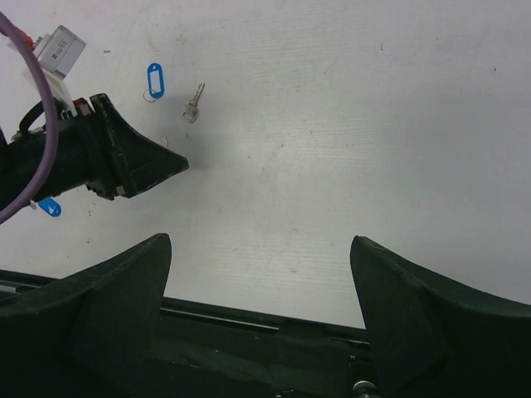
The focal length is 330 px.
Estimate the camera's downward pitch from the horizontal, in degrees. 71 degrees
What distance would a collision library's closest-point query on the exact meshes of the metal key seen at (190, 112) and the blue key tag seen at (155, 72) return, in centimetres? 3.8 centimeters
